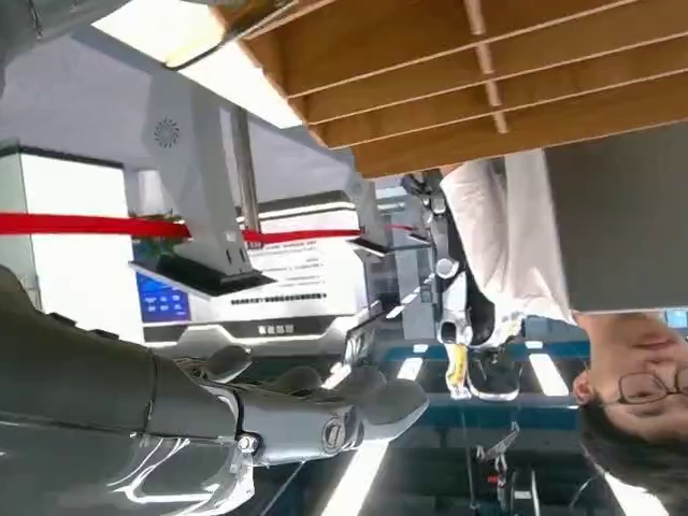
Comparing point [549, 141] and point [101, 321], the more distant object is point [101, 321].
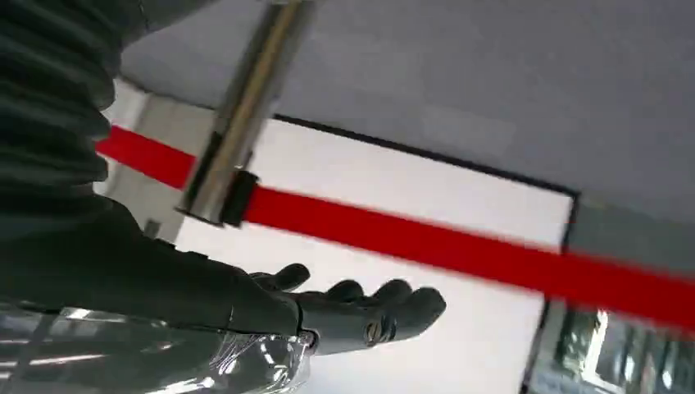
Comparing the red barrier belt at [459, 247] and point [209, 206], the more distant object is point [209, 206].
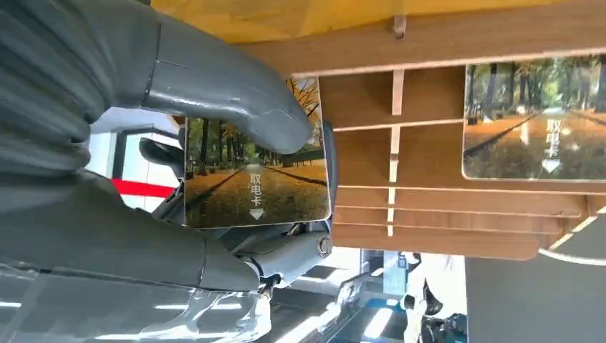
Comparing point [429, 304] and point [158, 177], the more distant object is point [158, 177].
